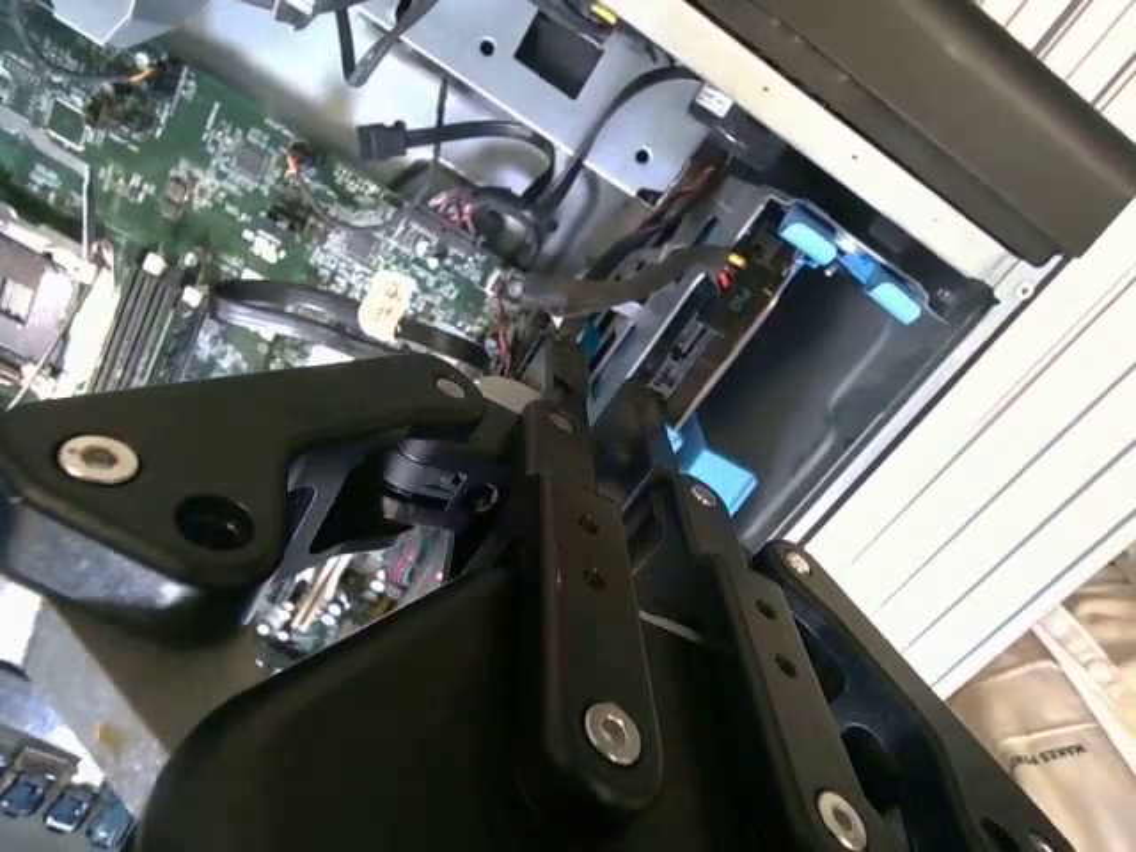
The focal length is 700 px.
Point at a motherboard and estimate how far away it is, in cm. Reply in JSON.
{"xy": [160, 164], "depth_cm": 31.3}
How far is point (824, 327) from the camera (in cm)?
27.4
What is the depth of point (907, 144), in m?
0.171
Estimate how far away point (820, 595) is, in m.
0.107
